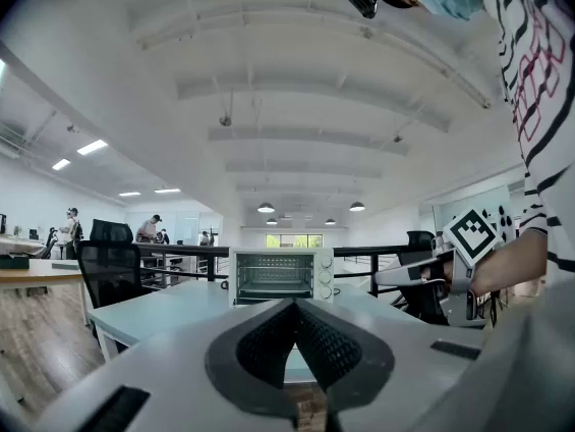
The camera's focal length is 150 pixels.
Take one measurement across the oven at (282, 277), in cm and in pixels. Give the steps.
Real size ≈ 41.2 cm
Opposite edges: (229, 277), (333, 277)
Size in the image = 333 - 229 = 104 px
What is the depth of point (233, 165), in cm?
433.6
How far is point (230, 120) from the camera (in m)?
2.022
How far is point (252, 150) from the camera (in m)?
3.840
